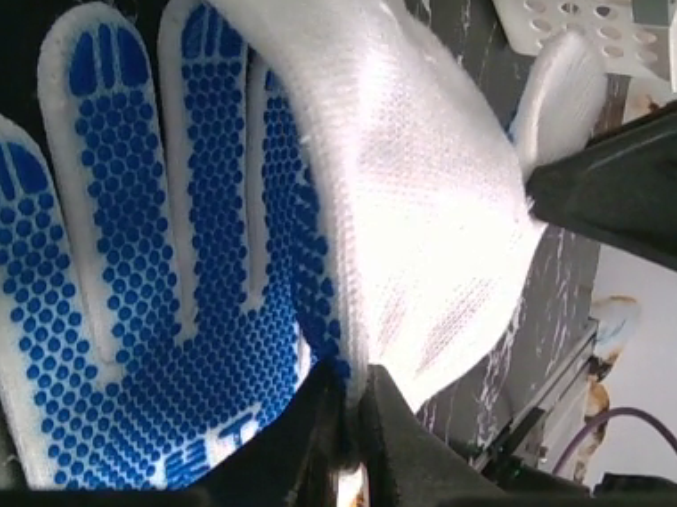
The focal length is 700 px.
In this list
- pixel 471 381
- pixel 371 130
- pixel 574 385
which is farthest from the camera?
pixel 574 385

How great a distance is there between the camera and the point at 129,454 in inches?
7.02

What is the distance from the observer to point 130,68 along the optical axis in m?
0.157

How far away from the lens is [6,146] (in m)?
0.136

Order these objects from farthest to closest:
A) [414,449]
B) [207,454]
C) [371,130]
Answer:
[207,454], [371,130], [414,449]

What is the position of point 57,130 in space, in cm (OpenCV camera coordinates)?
(-5.7, -2.5, 14.5)

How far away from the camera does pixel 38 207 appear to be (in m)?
0.143

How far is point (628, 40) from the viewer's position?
30.1 cm

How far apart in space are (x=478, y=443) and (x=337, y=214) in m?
0.378

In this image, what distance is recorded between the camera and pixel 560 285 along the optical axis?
1.854ft

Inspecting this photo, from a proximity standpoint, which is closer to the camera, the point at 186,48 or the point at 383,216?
the point at 383,216

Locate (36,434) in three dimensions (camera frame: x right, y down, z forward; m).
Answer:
(-0.067, 0.040, 0.153)

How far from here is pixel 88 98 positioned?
5.88 inches

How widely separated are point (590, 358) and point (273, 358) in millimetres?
607

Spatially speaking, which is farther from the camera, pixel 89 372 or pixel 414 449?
pixel 89 372

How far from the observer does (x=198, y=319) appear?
191 millimetres

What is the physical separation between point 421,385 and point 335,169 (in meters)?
0.069

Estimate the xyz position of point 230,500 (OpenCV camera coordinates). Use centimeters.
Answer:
(-1.2, 2.7, 7.5)

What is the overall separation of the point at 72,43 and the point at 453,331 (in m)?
0.108

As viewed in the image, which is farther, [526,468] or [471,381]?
[526,468]

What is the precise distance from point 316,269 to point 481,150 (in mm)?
66

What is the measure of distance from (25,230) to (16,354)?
0.088 ft

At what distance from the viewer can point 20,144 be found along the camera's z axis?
0.138 meters
